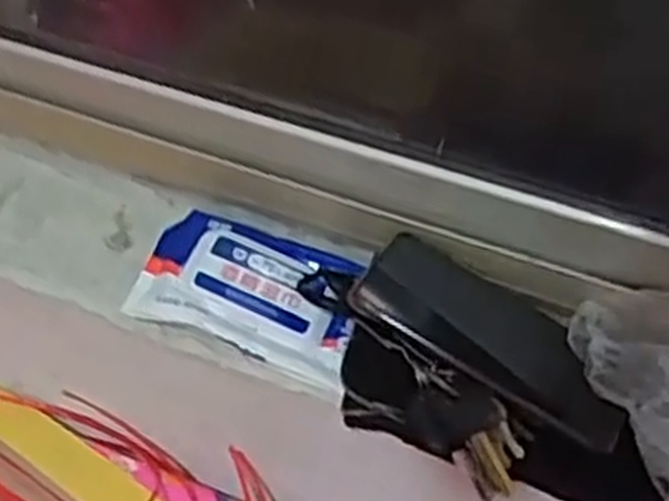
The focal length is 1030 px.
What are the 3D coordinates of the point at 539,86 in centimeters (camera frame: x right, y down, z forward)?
(24.9, -19.9, 127.1)

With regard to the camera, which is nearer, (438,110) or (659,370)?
(659,370)

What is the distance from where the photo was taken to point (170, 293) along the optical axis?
64.6 cm

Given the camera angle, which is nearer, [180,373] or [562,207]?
[562,207]

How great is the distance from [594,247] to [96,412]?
0.377 meters

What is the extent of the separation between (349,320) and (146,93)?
8.03 inches

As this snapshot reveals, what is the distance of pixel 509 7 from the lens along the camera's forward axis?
3.629 feet

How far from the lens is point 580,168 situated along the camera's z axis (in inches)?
55.42

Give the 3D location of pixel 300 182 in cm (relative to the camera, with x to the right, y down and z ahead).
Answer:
(-2.2, -4.4, 66.6)

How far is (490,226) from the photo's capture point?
63.0cm

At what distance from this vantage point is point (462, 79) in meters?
1.304

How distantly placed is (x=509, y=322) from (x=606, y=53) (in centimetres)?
59.0

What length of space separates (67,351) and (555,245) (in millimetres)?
341

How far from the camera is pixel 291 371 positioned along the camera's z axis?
62.8cm

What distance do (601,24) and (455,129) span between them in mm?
373

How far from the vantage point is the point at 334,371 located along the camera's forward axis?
24.87 inches

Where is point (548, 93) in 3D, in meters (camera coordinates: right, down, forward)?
(0.261, -0.192, 1.281)

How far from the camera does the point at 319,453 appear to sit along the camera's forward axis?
66.5 centimetres

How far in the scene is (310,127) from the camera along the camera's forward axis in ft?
2.125

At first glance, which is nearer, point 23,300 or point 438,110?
point 23,300

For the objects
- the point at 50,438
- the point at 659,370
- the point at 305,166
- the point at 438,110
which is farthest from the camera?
the point at 438,110

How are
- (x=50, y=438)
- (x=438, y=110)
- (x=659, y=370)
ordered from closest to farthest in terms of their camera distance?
(x=659, y=370)
(x=50, y=438)
(x=438, y=110)

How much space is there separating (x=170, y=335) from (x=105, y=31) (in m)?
0.692
